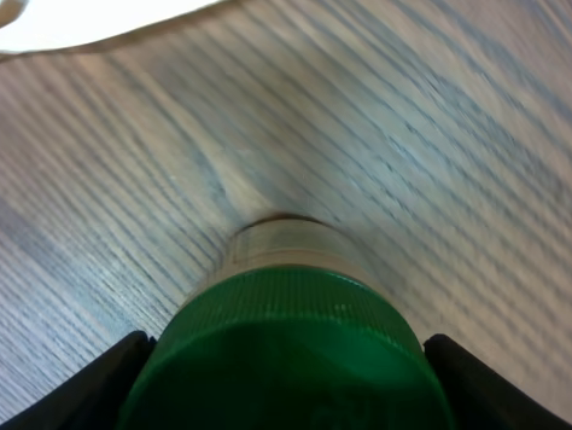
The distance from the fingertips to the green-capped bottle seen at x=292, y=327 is 3.1 centimeters.
